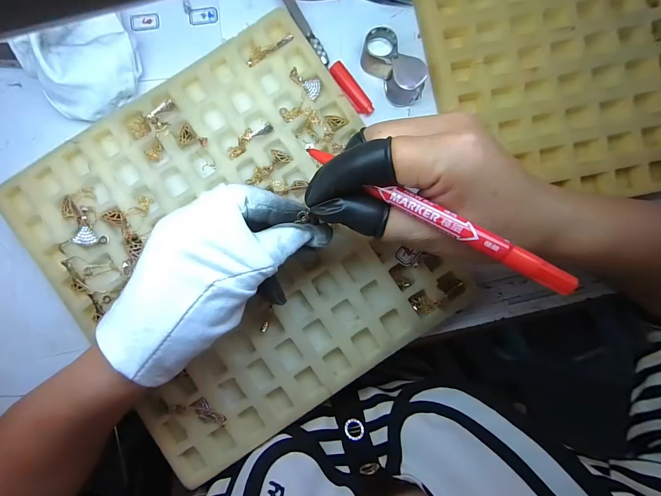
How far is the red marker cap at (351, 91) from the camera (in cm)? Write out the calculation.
Edges: (333, 62), (369, 115)
True size ≈ 5.0 cm
Size in the image = √((369 - 333)² + (115 - 62)²) = 64 px
Focal length ≈ 320 px
Distance = focal length · true size / size in the image = 320 · 5.0 / 64 = 25.0 cm
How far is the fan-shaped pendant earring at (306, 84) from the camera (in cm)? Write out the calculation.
Edges: (292, 68), (319, 96)
True size ≈ 2.9 cm
Size in the image = √((319 - 292)² + (96 - 68)²) = 39 px
Distance = focal length · true size / size in the image = 320 · 2.9 / 39 = 23.8 cm
